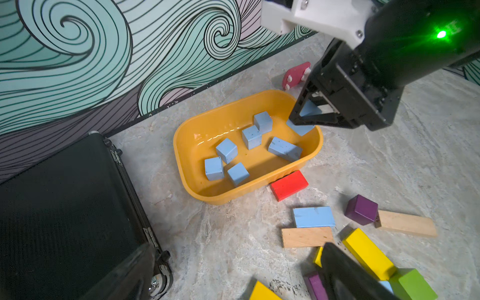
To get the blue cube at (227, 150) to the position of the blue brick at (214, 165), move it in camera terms 2.4 cm left, 2.5 cm down and 1.4 cm back.
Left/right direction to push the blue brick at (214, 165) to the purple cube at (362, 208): right.
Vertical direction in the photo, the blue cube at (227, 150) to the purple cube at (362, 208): down.
